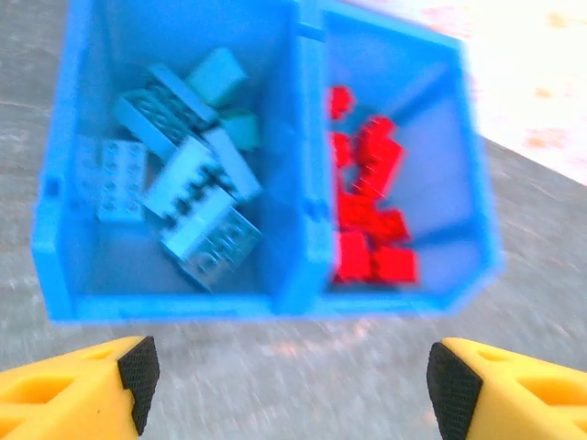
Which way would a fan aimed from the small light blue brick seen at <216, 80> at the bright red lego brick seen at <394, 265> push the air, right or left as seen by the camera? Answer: right
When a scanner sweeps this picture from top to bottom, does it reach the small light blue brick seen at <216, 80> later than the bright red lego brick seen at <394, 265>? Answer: no
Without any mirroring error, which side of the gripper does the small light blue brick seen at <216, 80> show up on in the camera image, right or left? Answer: left
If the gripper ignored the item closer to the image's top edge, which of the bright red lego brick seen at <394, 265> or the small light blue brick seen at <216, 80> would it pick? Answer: the bright red lego brick
